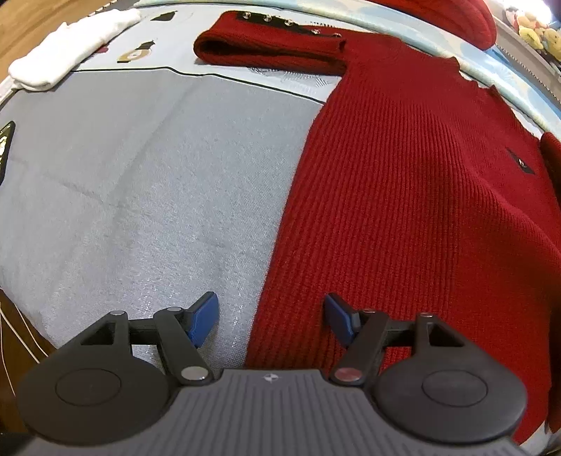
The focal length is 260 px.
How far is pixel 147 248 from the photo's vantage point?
0.189m

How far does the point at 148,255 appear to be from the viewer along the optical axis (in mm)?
187

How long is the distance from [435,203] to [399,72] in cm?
23.1

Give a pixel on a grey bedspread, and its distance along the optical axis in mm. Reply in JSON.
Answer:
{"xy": [147, 182], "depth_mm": 214}

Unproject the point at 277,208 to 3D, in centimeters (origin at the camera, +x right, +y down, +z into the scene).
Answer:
(0.4, -2.1, 20.8)

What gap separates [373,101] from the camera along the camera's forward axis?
9.89 inches

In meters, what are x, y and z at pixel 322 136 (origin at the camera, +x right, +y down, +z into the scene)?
(0.045, -0.090, 0.223)

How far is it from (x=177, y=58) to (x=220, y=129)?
184 mm

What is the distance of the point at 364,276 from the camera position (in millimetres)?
176

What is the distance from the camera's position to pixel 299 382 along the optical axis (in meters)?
0.058

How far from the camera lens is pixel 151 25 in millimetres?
364

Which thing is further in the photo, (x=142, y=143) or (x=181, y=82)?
(x=181, y=82)

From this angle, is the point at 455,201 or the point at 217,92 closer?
the point at 455,201

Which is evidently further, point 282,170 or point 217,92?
point 217,92

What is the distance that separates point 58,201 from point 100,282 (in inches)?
4.60

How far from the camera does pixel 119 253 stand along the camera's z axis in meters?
0.186

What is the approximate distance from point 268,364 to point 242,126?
0.213m

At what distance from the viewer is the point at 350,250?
18.3 centimetres

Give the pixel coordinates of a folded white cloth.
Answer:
(66, 48)
